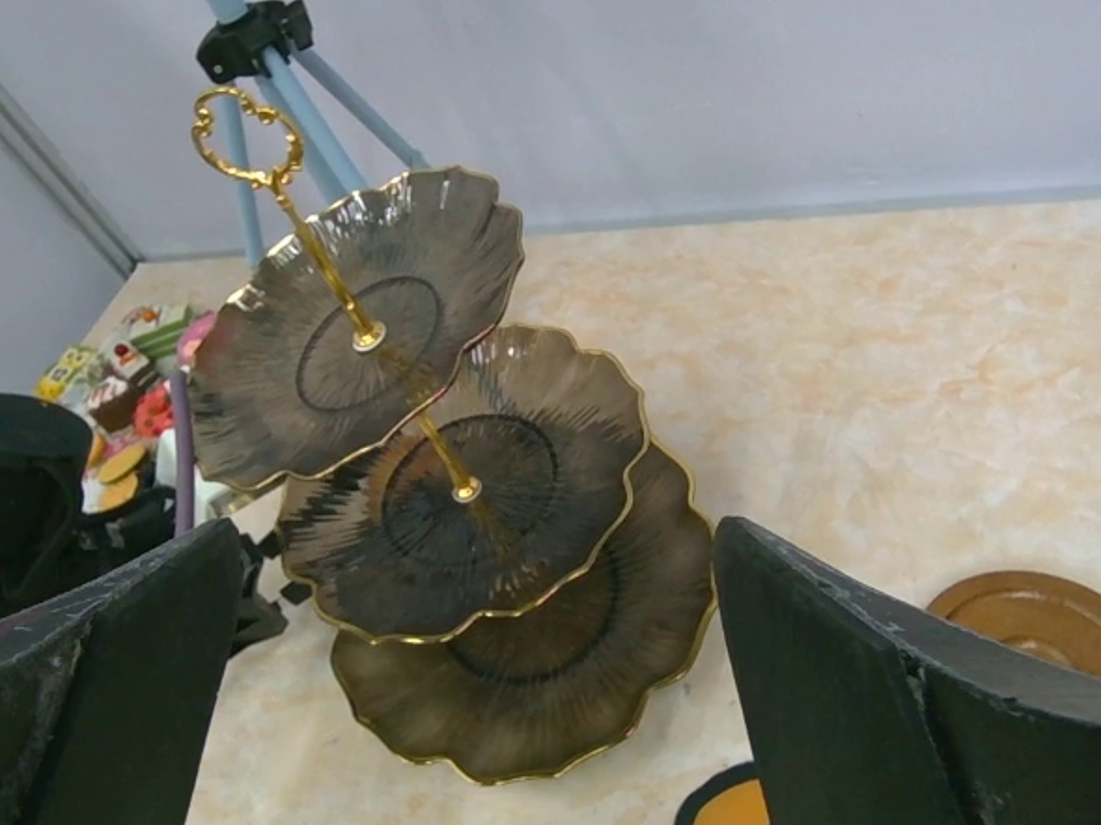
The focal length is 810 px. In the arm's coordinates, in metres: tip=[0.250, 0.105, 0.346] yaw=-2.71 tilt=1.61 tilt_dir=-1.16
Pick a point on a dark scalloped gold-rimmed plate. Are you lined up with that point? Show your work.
Dark scalloped gold-rimmed plate: pixel (303, 402)
Going straight down, the gripper lands: below the image
Gap right in the image ≈ -0.110 m
Gap up in the image ≈ 0.150 m
Image right, in the arm's axes = (cos(yaw), sin(yaw)) = (cos(-2.71), sin(-2.71)) = (-0.908, -0.418)
Image up, in the arm's axes = (-sin(yaw), cos(yaw)) = (0.418, -0.908)
Move = gap right × image right + gap up × image up = -0.110 × (-0.908, -0.418) + 0.150 × (0.418, -0.908) = (0.163, -0.090) m
Goal = tip + move = (0.250, 0.105) + (0.163, -0.090) = (0.413, 0.015) m
Distance to move = √(0.163² + (-0.090)²) = 0.186 m
Lined up (within 0.02 m)? 0.186 ≥ 0.02, so no
